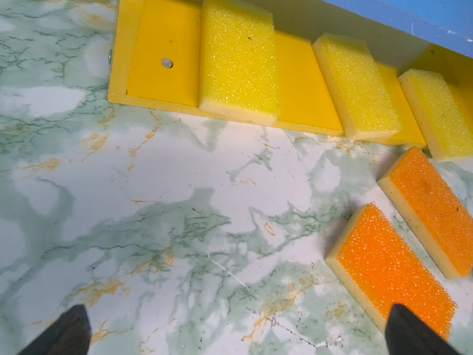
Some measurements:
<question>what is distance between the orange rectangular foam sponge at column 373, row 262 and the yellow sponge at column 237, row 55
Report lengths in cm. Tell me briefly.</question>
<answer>About 20.4 centimeters apart.</answer>
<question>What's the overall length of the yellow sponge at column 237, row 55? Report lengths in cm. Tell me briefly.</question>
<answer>Roughly 11.6 centimeters at its longest.</answer>
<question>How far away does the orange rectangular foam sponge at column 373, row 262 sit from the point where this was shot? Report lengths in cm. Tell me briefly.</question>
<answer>Roughly 26.1 centimeters.</answer>
